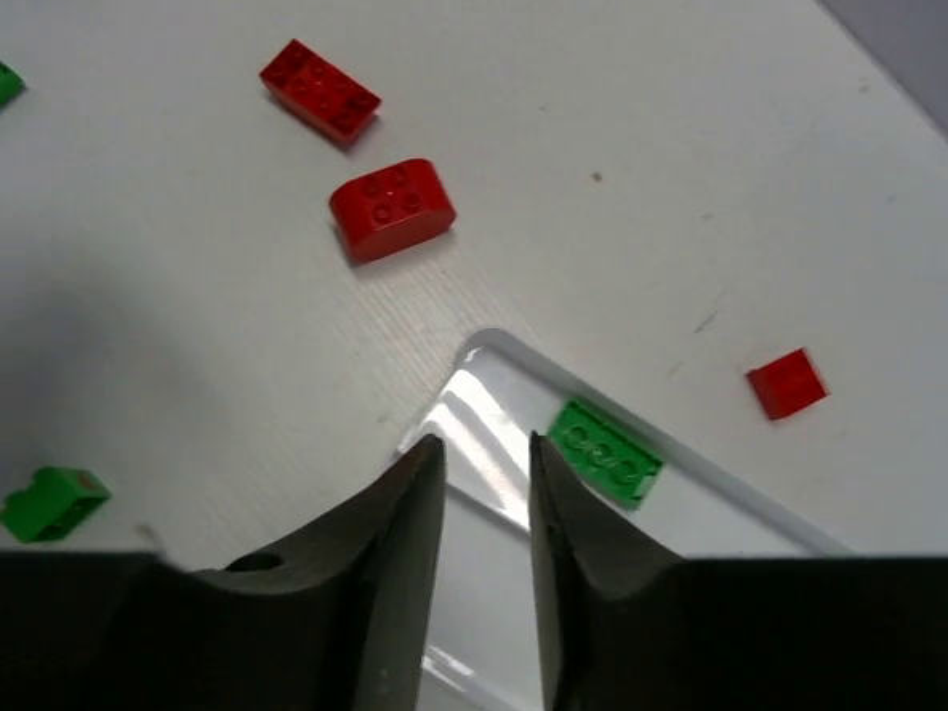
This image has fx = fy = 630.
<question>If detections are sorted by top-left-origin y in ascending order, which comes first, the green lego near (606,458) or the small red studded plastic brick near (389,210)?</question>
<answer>the small red studded plastic brick</answer>
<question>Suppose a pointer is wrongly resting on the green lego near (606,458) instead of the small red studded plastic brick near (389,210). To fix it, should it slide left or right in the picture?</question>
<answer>left</answer>
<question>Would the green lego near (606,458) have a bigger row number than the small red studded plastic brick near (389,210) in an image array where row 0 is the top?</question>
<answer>yes</answer>
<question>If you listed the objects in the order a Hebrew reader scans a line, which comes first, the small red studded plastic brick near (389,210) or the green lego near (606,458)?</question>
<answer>the green lego</answer>
